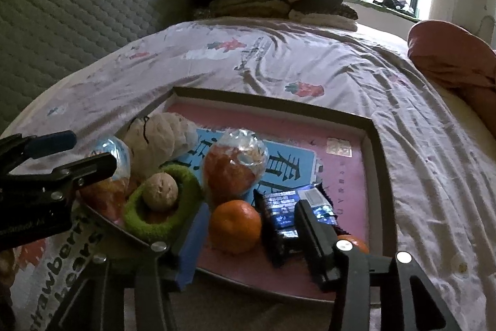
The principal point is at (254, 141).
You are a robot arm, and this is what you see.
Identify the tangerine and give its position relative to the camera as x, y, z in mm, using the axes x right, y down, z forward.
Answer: (-12, 51, 137)
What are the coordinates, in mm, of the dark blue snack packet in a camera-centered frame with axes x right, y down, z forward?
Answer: (21, 48, 141)
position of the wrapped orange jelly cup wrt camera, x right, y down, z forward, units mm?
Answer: (-14, 11, 159)
